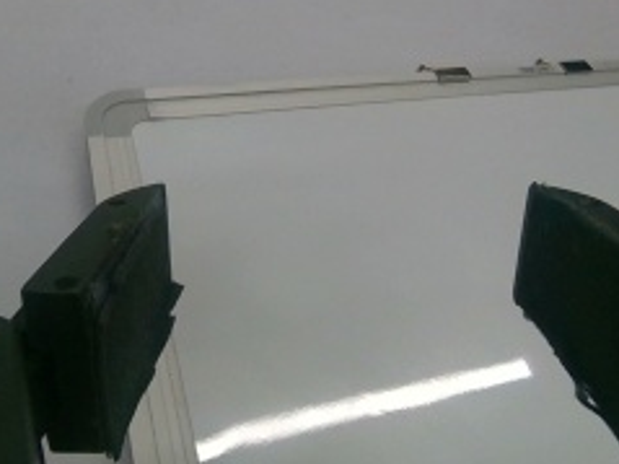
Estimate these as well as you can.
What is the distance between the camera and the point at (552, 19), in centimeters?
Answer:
35.6
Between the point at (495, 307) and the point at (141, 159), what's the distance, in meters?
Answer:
0.145
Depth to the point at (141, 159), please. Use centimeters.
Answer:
21.3
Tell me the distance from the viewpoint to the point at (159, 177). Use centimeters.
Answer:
21.1
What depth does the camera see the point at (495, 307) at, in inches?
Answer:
8.3
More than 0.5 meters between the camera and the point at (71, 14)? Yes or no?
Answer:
No
